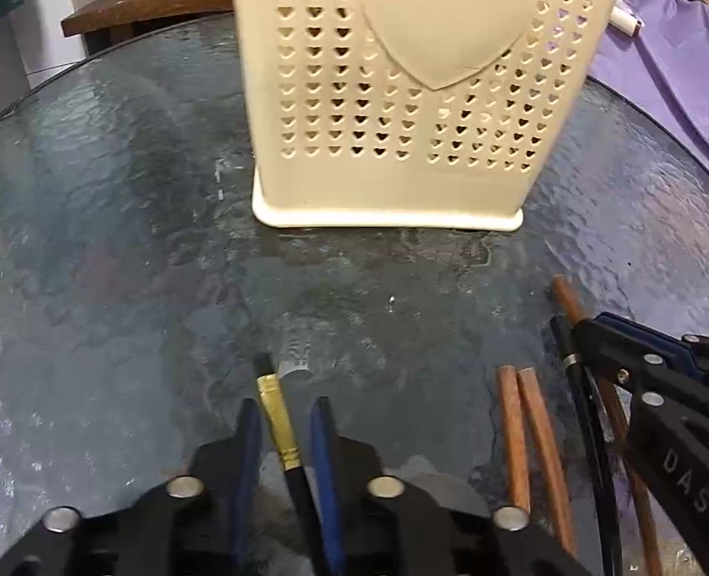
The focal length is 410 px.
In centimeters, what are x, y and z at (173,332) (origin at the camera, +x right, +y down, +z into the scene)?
(-6.8, 1.6, 14.3)

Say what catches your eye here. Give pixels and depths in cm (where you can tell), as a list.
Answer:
- black chopstick [567,350]: 15.5 cm
- gold band [280,424]
- round glass table [56,257]
- wooden side table [149,0]: 49.4 cm
- cream utensil basket [423,57]: 12.0 cm

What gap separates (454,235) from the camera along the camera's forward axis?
190 millimetres

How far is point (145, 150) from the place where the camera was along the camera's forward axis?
8.38 inches

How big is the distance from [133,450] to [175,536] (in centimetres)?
7.1

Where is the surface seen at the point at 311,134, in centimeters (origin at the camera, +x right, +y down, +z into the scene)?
(-1.5, -5.9, 14.8)

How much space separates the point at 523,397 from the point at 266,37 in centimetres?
15.0

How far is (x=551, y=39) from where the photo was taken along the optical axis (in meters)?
0.11

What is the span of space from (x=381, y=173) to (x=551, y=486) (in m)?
0.14

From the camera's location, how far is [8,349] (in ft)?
0.41

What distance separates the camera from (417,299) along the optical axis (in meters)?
0.17

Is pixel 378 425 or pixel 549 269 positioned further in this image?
pixel 549 269

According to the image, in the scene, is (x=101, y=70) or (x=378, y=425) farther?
(x=101, y=70)

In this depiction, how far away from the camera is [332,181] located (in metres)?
0.17

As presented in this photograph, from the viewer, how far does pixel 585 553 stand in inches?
4.17

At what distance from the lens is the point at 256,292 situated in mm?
158

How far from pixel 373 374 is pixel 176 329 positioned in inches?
2.97

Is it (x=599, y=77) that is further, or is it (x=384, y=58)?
(x=599, y=77)
